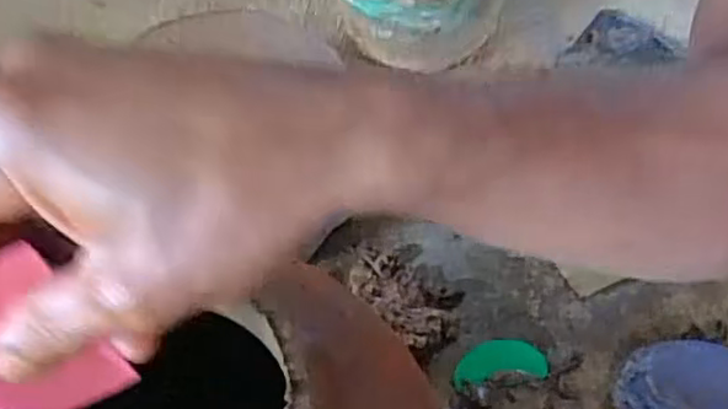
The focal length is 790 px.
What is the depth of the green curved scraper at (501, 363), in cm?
72.4
